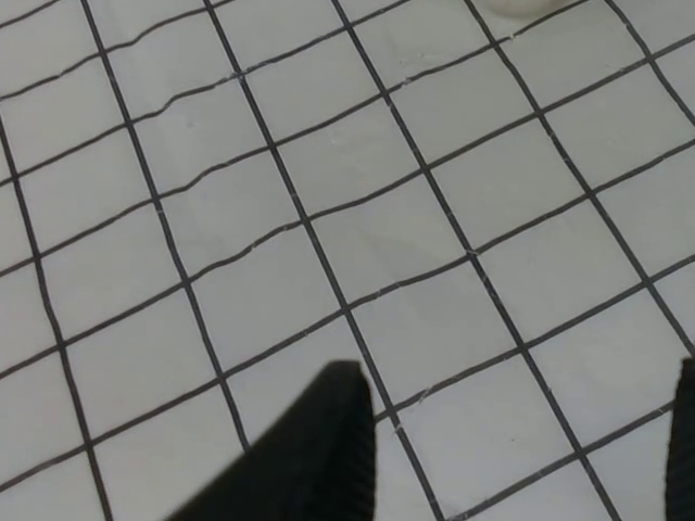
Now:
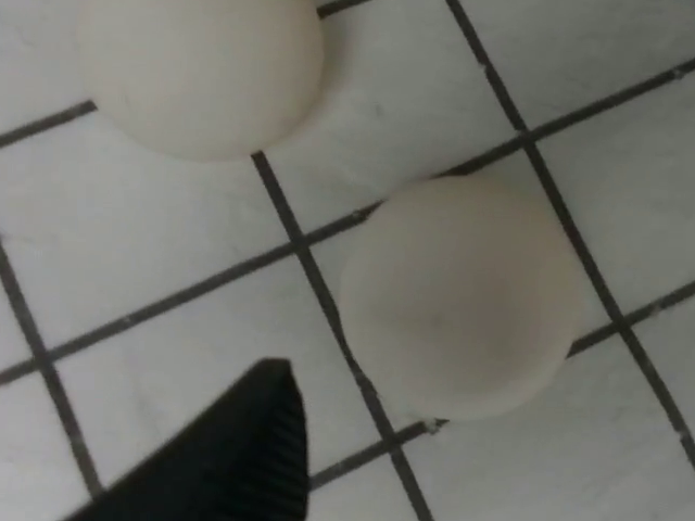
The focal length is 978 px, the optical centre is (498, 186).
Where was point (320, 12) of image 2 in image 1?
out of view
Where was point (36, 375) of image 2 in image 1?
[346, 31]
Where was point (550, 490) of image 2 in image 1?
[570, 57]
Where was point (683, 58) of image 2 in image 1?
out of view
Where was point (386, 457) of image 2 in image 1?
[494, 50]
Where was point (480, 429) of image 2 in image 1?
[537, 37]
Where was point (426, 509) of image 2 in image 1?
[513, 68]
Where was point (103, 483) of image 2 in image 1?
[375, 65]
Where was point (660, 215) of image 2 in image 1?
out of view
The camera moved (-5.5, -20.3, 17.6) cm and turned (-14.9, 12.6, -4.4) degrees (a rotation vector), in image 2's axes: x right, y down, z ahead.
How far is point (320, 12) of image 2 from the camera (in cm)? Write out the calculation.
Match in image 1: out of view, so can't triangulate
Depth: about 19.3 cm
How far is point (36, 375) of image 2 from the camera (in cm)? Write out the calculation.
Match in image 1: (346, 31)
Lens distortion: small
Without the rotation = (346, 31) rotated by (14.9, -12.6, 4.4) degrees = (115, -291)
Parallax in y = -291 - 375 = -666 px
Pixels from centre = -291 - 186 = -477 px
Depth = (focal length * move down - pixels from centre * move ahead) / parallax = (978 * (-20.3) - (-477) * 17.6) / (-666) = (-19853.4 - (-8395.2)) / (-666) = -11458.2 / (-666) = 17.2 cm
